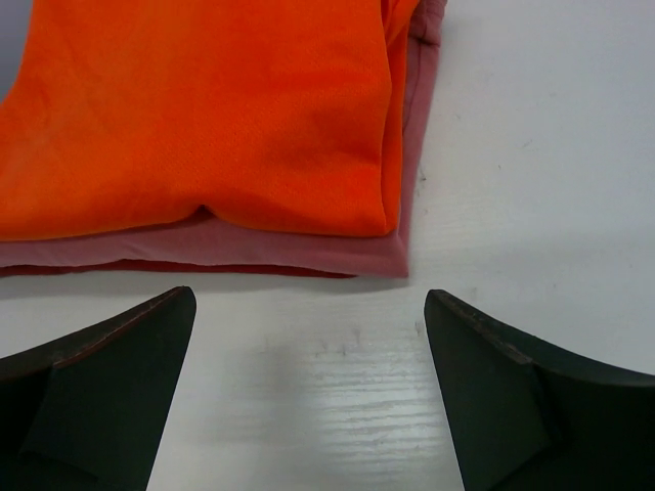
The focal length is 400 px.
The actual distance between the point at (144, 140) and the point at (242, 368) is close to 5 inches.
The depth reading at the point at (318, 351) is 8 inches.
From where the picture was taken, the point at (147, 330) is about 4 inches away.
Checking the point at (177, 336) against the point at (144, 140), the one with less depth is the point at (177, 336).
